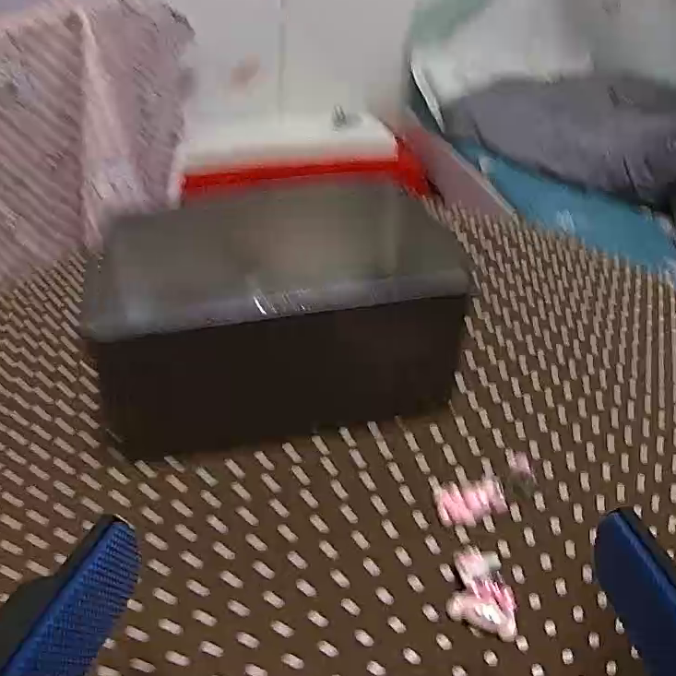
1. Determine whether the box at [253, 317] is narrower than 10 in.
yes
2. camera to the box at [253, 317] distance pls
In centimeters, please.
18.4 cm.
